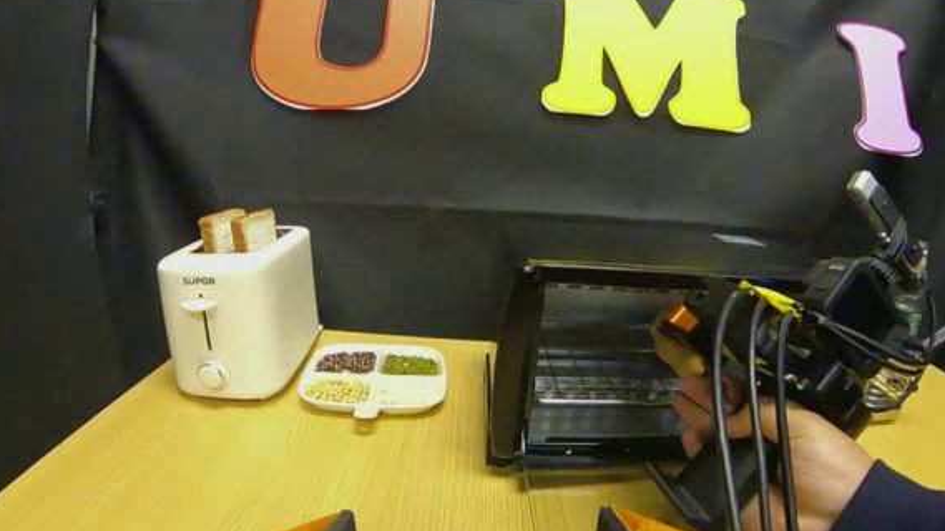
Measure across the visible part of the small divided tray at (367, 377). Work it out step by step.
Physical size ≈ 14.4 cm
Opposite edges: (301, 381), (445, 381)
Apparent size = 445 − 301 = 144 px
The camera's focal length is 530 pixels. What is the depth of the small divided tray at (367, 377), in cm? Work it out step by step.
Distance = focal length × physical size / apparent size = 530 × 14.4 / 144 = 53.0 cm
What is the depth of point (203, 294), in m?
0.424
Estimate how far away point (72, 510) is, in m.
0.263
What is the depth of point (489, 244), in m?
0.758
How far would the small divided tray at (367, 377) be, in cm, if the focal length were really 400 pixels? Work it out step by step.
Distance = focal length × physical size / apparent size = 400 × 14.4 / 144 = 40.0 cm
